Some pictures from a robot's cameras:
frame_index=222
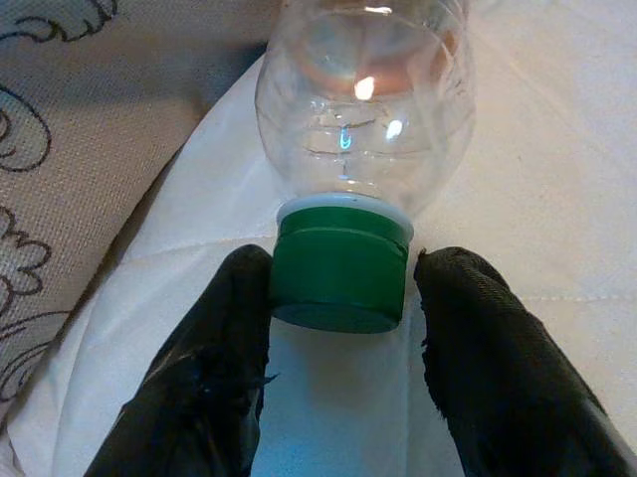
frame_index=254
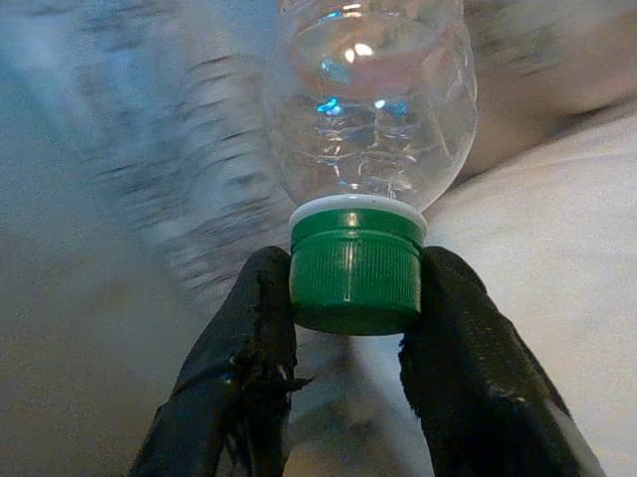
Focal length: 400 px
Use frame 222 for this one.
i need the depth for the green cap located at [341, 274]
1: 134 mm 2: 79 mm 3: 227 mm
2
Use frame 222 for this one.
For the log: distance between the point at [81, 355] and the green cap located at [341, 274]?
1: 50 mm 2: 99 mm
2
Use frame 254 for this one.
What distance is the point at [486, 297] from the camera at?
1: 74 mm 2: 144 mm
1
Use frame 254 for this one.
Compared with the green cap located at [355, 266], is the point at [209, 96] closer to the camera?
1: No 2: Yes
1
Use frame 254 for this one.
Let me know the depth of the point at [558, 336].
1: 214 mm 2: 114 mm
1
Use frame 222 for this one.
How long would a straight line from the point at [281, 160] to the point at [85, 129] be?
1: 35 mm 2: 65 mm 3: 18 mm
2
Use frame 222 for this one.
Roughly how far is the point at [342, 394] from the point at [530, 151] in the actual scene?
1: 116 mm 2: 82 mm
2
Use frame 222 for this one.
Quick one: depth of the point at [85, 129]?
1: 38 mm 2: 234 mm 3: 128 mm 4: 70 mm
3
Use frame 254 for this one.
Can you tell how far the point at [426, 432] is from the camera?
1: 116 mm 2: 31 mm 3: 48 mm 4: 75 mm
4
